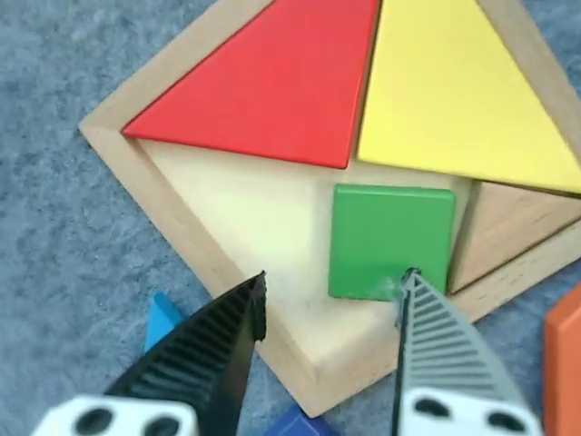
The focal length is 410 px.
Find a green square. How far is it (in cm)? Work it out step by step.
Location: (392, 238)
Opposite edges: (330, 240), (451, 247)
Apparent span = √((451 − 330)² + (247 − 240)²) = 121 px
Actual span ≈ 3.5 cm
Distance = focal length × actual span ÷ apparent span = 410 × 3.5 ÷ 121 = 11.9 cm
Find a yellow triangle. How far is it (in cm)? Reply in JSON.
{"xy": [454, 91], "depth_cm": 10.9}
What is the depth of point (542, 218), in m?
0.115
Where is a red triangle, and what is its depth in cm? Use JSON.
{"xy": [273, 82], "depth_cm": 11.4}
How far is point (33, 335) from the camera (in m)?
0.144
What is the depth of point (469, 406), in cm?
7.4
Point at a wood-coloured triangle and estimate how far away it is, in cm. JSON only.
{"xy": [508, 228], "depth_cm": 11.6}
